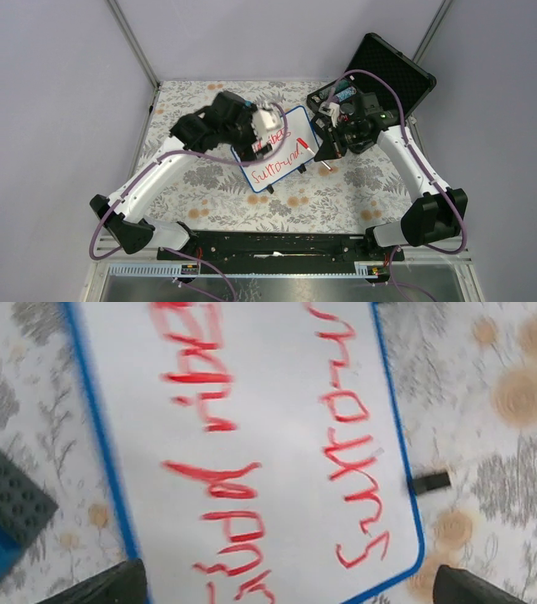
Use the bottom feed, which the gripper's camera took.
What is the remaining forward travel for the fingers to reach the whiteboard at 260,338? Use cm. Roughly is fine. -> Approx. 18 centimetres
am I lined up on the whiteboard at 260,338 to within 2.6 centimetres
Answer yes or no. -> No
